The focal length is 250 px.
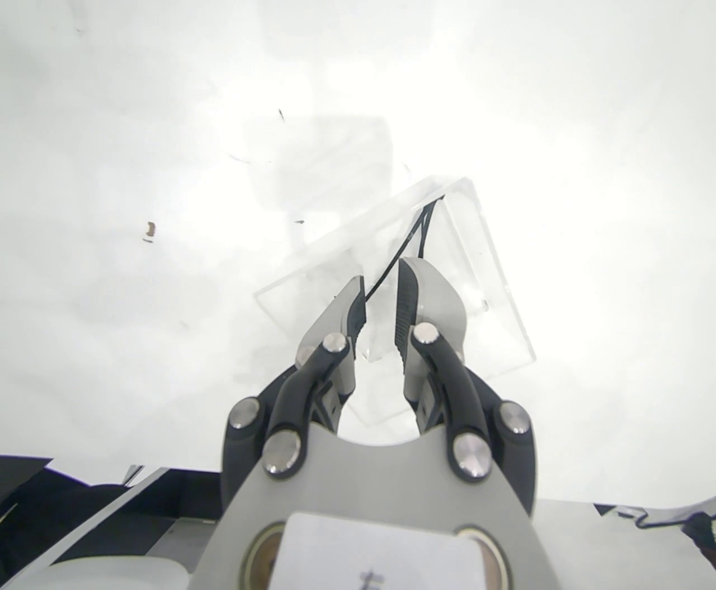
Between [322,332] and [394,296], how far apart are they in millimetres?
65

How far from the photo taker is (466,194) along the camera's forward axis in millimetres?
125

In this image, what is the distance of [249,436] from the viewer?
6.5 centimetres

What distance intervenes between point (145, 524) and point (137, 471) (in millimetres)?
602

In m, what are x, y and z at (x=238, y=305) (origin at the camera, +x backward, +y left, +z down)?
(-0.146, 0.083, 0.017)

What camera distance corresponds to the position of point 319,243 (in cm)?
13.3

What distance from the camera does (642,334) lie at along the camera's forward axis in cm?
16.4

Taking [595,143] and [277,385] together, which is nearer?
[277,385]

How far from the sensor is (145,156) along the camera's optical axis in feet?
0.375

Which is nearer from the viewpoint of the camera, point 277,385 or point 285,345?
point 277,385

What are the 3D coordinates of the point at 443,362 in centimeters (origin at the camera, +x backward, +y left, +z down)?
(-7.7, -2.0, 2.7)

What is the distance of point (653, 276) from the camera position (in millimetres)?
148

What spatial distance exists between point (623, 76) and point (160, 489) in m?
0.692

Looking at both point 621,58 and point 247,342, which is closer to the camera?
point 621,58

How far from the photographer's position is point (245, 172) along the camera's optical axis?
0.388 feet

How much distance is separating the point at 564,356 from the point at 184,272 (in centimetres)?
24.3

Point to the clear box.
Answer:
[492,290]

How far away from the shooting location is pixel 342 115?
11.0cm
